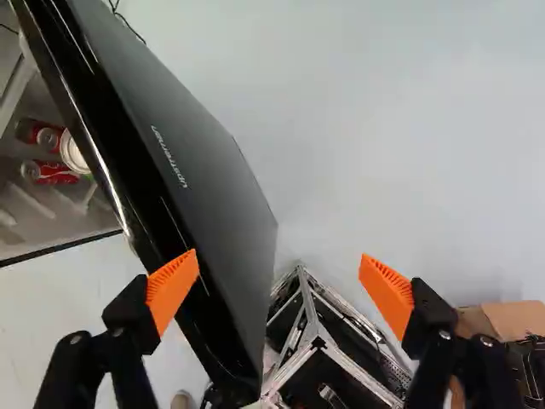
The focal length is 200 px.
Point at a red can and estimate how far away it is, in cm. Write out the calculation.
Pixel: (48, 176)
Opposite edges: (50, 161), (50, 183)
Apparent size = 183 - 161 = 22 px
True size ≈ 5.2 cm
Depth = focal length × true size / apparent size = 200 × 5.2 / 22 = 47.3 cm
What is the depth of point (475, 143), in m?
0.920
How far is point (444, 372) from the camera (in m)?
0.085
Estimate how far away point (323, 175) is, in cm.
93.1
